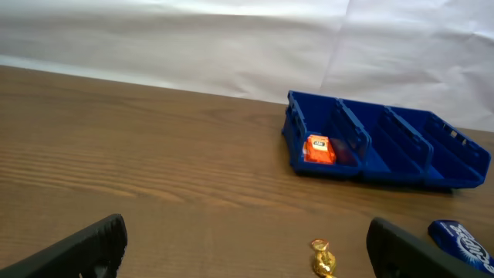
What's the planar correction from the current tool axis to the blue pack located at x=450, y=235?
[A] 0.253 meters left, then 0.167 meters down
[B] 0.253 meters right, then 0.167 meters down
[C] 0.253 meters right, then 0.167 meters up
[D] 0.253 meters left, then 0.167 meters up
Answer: [B]
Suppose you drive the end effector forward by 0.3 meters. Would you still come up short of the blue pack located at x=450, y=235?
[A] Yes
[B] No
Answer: [B]
